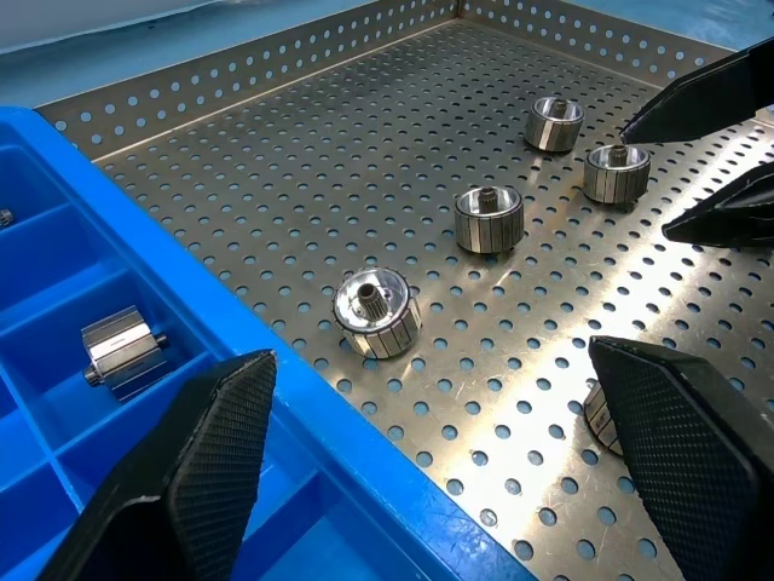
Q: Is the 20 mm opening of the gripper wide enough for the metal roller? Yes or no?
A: No.
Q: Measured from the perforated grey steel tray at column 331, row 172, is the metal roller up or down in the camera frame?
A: Down.
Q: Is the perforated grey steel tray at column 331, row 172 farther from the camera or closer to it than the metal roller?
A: Farther.
